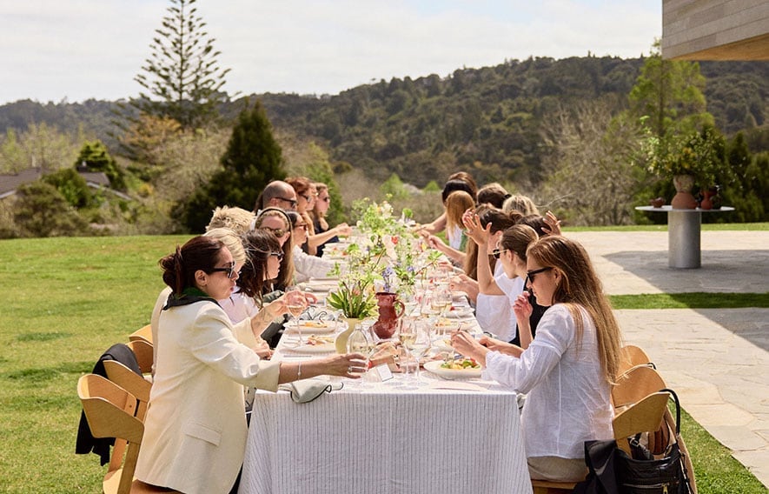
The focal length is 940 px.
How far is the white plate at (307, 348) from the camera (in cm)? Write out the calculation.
Endpoints: (280, 350), (335, 349)
True size ≈ 23.4 cm
Size in the image = sqrt((335 - 280)^2 + (350 - 349)^2) = 55 px
Depth = focal length * true size / size in the image = 940 * 23.4 / 55 = 399.9 cm
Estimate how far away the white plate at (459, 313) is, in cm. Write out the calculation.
Endpoints: (445, 312), (473, 312)
True size ≈ 14.9 cm
Size in the image = 473 - 445 = 28 px
Depth = focal length * true size / size in the image = 940 * 14.9 / 28 = 500.2 cm
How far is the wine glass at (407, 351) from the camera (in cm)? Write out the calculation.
Endpoints: (407, 316), (412, 379)
True size ≈ 23.9 cm
Size in the image = sqrt((412 - 407)^2 + (379 - 316)^2) = 63 px
Depth = focal length * true size / size in the image = 940 * 23.9 / 63 = 356.6 cm
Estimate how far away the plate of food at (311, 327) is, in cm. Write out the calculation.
Endpoints: (285, 326), (336, 327)
True size ≈ 24.2 cm
Size in the image = sqrt((336 - 285)^2 + (327 - 326)^2) = 51 px
Depth = focal length * true size / size in the image = 940 * 24.2 / 51 = 446.0 cm
